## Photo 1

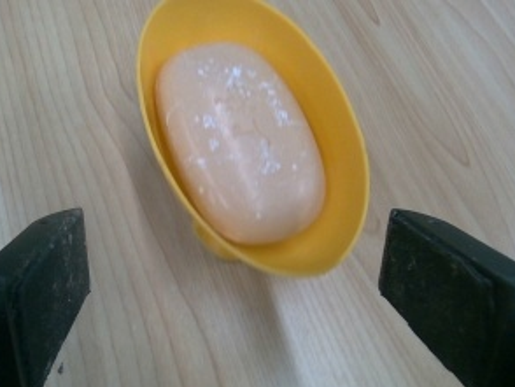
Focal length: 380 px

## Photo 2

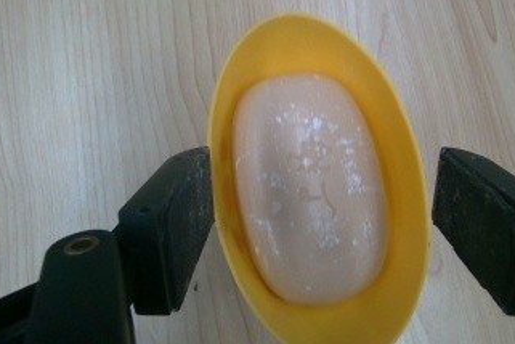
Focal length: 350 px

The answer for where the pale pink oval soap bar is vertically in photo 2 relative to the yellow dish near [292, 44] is down.
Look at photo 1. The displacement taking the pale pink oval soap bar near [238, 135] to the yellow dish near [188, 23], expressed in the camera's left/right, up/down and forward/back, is 2.0 cm left, 5.2 cm up and 2.1 cm forward.
